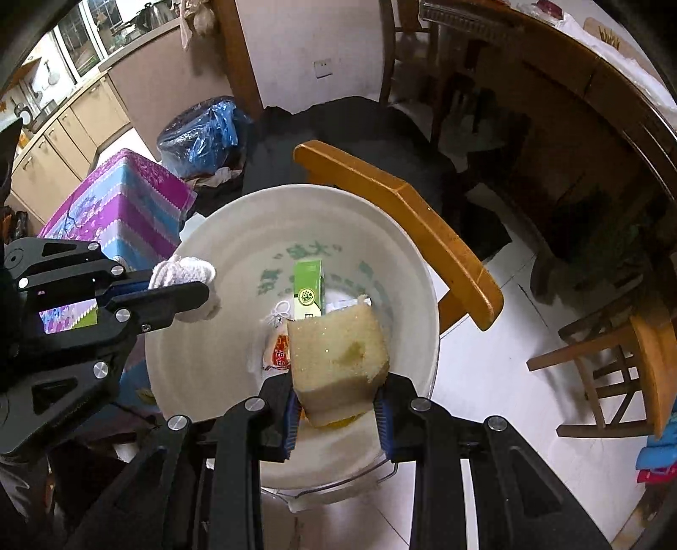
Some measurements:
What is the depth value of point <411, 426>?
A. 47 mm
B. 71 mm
B
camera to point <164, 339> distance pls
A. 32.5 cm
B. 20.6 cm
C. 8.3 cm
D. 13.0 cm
B
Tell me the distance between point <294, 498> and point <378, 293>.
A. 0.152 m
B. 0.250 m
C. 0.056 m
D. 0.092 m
B
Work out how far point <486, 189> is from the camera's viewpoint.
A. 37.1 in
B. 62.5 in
A
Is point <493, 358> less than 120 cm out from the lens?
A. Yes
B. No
A
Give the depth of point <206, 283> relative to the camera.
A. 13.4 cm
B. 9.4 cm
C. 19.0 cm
A
